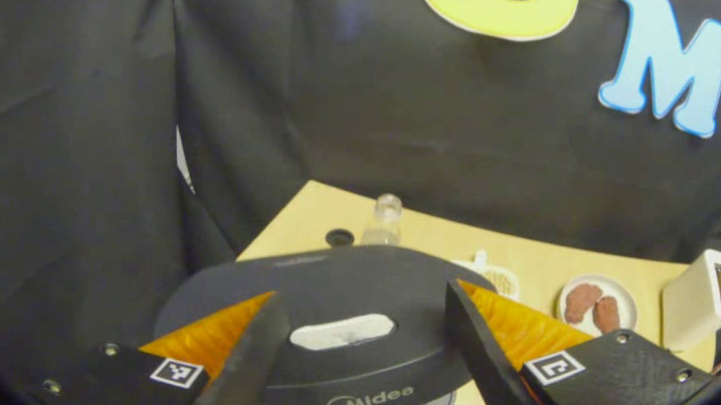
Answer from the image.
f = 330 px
How far does the camera sit from the spot at pixel (377, 128)? I need it in meters. Answer: 0.633
How far does the camera sit from the spot at pixel (124, 138)? I need it in meters. Answer: 0.566
How far does the camera sit from the spot at pixel (141, 263)? I need it in meters. Answer: 0.725
How far does the camera sit from the spot at pixel (187, 226)? I need it in meters. Answer: 0.880
How far does the camera sit from the spot at pixel (592, 296)? I need it in meters. Answer: 0.504
How far does the camera sit from the spot at pixel (535, 276)? I need it in meters. Answer: 0.579
What's the distance between the spot at pixel (535, 276) and the spot at pixel (124, 138)? I need it in meters. Answer: 0.948
